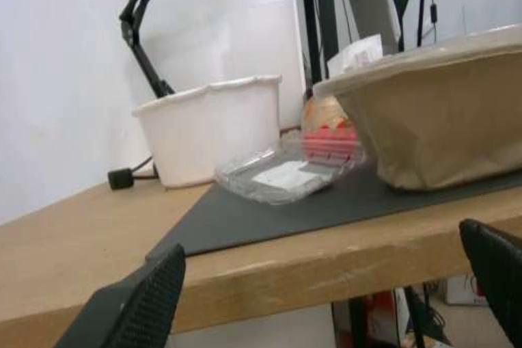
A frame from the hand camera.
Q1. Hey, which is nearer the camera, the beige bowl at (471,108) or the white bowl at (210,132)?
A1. The beige bowl.

